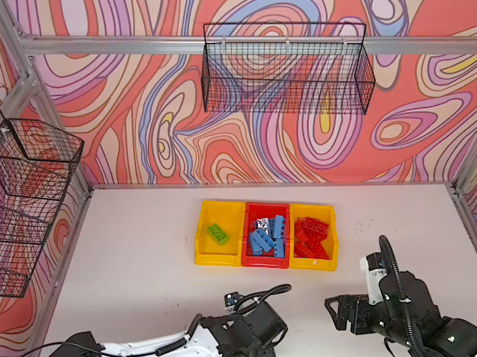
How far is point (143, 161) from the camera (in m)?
1.220
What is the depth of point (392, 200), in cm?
125.7
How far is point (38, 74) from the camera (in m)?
0.982
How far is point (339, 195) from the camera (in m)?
1.241
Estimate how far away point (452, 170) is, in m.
1.269
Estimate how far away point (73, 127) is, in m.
1.119
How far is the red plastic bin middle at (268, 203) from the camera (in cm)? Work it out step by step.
Real size ≈ 11.9 cm
Edges: (247, 202), (289, 204)
Apparent size = √((289 − 247)² + (204 − 202)²) = 42 px
Focal length ≈ 390 px
Distance = focal length × real size ÷ apparent size = 390 × 11.9 ÷ 42 = 110.5 cm
